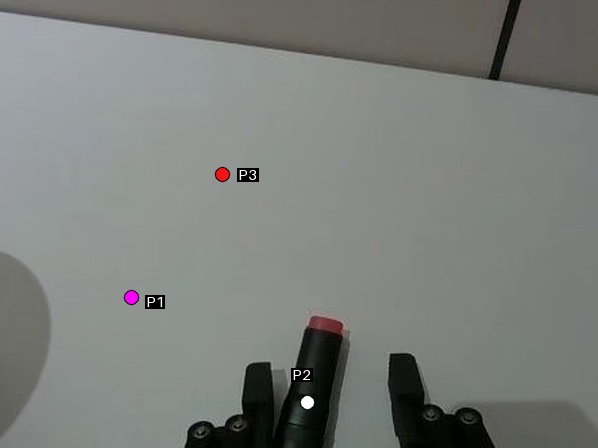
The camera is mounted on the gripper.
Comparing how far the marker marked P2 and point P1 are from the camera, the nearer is the marker marked P2.
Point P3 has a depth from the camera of 22 cm.
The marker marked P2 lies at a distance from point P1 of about 8 cm.
